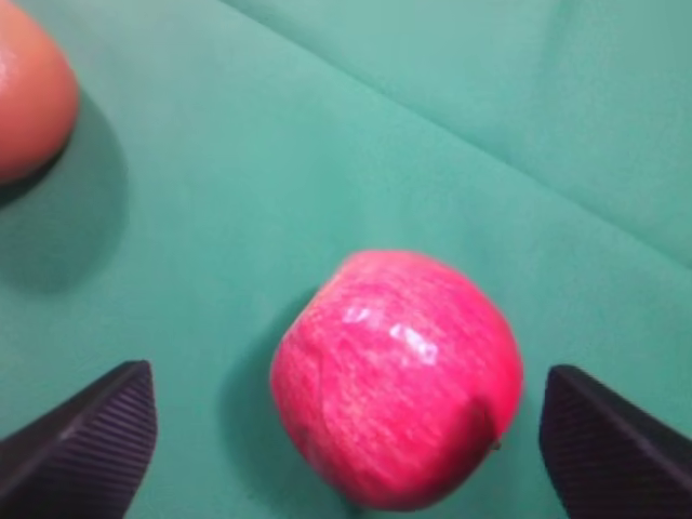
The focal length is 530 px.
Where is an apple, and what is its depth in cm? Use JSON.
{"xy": [399, 376], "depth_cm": 14.3}
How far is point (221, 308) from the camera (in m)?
0.223
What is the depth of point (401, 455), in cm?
14.3
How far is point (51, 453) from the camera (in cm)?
8.1
